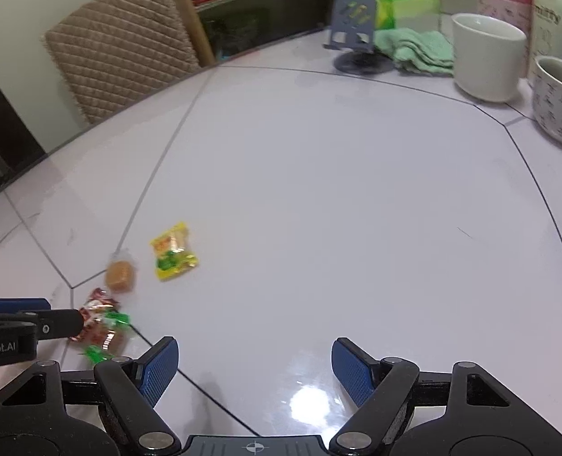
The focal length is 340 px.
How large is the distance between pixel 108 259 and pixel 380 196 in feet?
0.769

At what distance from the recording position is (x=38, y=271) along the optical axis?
0.933 ft

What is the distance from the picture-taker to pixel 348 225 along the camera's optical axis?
0.779 feet

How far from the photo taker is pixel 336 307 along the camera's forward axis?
0.199 meters

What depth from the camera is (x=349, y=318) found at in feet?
0.629

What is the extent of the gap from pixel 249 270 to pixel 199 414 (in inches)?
4.00

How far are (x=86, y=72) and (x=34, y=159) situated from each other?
2.201 meters

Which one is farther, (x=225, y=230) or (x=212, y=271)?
(x=225, y=230)

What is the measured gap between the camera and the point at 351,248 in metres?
0.223

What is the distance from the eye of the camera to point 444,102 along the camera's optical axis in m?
0.317

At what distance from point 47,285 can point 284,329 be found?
24.0cm

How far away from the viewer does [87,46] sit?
0.814 metres

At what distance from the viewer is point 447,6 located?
2.837ft

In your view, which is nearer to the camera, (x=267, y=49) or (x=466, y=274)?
(x=466, y=274)

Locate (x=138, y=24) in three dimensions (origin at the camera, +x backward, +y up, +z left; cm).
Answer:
(-83.9, 64.6, 42.1)

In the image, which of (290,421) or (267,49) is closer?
(290,421)

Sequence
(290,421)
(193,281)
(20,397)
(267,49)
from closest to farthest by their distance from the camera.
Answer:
(20,397), (290,421), (193,281), (267,49)

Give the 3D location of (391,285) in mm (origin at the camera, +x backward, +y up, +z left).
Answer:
(-200, -34, -69)

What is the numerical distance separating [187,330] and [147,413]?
153mm

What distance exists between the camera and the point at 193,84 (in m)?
0.477

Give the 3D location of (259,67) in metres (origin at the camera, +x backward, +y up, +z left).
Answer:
(-0.461, 0.239, 0.029)

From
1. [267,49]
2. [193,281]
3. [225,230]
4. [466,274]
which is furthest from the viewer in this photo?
[267,49]

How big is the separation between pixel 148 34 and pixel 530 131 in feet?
3.364
